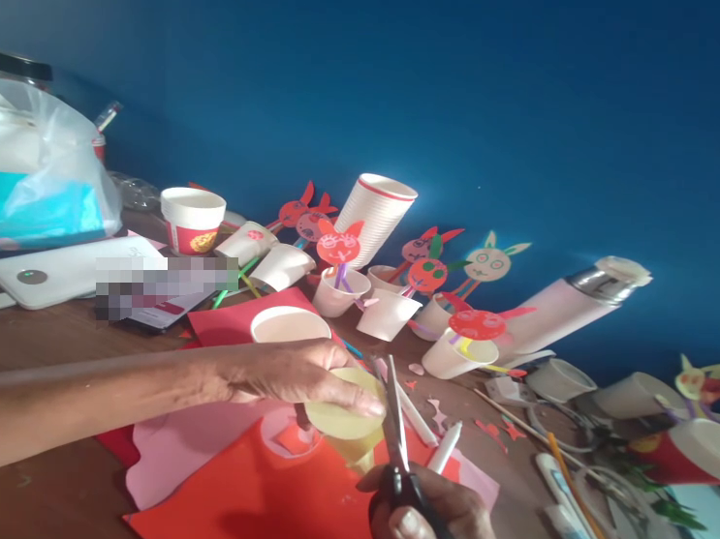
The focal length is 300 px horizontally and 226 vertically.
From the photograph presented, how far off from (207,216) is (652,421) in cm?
75.8

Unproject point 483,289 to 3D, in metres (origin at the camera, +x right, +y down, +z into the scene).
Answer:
(0.167, 0.038, 0.428)

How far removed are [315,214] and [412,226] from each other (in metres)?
0.137

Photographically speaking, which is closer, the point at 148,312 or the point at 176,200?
the point at 148,312

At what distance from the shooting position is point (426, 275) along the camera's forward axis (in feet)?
1.355

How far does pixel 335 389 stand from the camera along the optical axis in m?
0.165

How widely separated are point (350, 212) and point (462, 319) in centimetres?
21.0

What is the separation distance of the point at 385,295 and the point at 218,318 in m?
0.207

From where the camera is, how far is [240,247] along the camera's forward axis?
0.406 meters

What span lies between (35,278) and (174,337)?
14.8 cm

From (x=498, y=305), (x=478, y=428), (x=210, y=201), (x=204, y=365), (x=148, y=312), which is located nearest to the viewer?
(x=204, y=365)

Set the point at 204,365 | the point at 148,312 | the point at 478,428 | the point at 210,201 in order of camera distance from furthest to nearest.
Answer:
the point at 210,201 > the point at 478,428 > the point at 148,312 > the point at 204,365

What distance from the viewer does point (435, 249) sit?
0.415 metres

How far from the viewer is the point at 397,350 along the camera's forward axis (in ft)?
1.321

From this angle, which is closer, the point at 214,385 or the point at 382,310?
the point at 214,385

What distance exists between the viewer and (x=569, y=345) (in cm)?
45.1

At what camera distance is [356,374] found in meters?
0.199

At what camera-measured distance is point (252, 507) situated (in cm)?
19.3

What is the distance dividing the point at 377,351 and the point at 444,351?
83 millimetres

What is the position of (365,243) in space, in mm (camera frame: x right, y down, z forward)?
(5, -43, 393)

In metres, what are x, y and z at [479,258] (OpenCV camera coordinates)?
(0.156, -0.018, 0.419)

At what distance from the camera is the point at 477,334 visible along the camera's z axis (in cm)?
33.4

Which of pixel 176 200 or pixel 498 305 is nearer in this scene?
pixel 176 200
